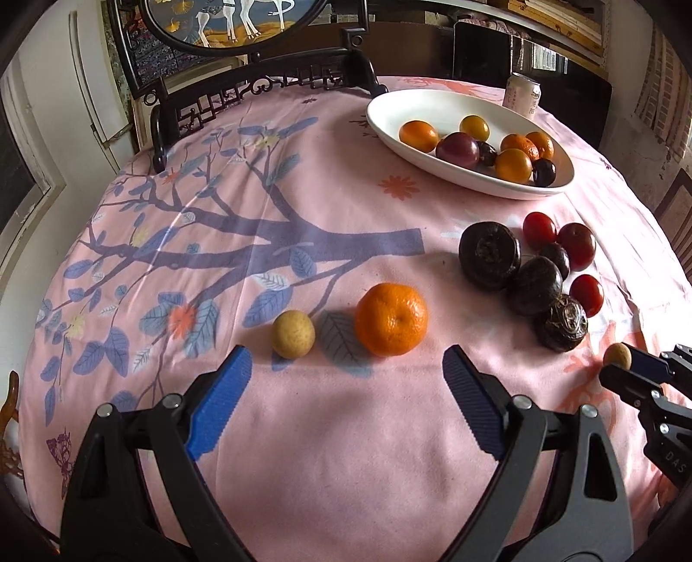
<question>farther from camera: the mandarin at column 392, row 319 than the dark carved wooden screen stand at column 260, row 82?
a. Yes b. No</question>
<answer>b</answer>
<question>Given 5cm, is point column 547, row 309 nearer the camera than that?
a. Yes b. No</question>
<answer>b</answer>
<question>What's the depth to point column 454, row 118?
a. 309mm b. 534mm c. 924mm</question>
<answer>a</answer>
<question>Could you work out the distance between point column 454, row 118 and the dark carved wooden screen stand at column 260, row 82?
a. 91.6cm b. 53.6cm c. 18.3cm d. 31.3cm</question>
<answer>d</answer>
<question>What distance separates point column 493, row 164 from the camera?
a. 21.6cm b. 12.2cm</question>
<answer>a</answer>
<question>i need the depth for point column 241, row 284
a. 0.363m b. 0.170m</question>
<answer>b</answer>
